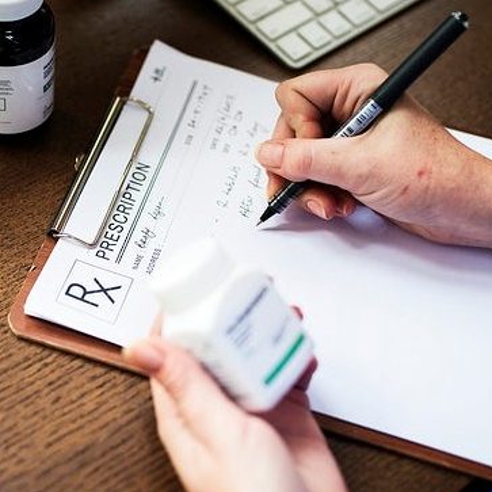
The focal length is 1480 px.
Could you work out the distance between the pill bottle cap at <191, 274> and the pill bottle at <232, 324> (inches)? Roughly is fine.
1 in
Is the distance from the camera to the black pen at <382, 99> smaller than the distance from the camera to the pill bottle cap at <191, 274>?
no
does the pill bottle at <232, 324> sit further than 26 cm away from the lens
yes
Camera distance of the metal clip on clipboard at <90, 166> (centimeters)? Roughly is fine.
73 cm
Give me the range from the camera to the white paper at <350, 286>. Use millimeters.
700 mm
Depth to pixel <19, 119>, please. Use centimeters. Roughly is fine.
72 cm
